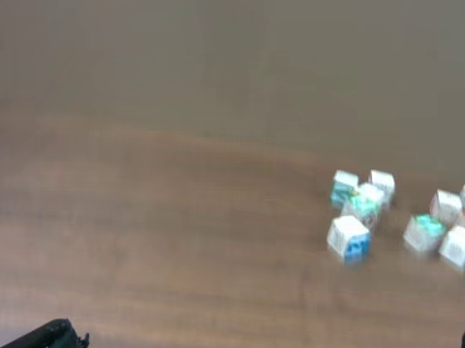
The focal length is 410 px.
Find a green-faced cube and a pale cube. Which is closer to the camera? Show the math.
Green-faced cube: at (425, 231), depth ≈ 45.5 cm
Pale cube: at (445, 206), depth ≈ 52.1 cm
Depths: 45.5 < 52.1
Closer to the camera: green-faced cube
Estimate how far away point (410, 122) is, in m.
0.62
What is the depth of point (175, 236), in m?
0.40
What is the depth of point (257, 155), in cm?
59.4
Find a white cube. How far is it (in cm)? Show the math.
Pixel: (347, 238)
Edge pixels: (335, 252), (362, 225)
Size in the image = sqrt((362 - 335)^2 + (252 - 225)^2) = 38 px
Physical size ≈ 3.9 cm
Depth = focal length * physical size / size in the image = 410 * 3.9 / 38 = 42.1 cm
